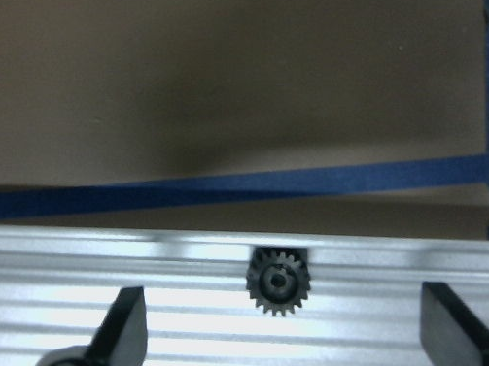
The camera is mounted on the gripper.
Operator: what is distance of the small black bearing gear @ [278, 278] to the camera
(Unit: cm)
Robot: ~15.1 cm
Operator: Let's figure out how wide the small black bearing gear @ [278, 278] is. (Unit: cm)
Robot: ~2.0 cm
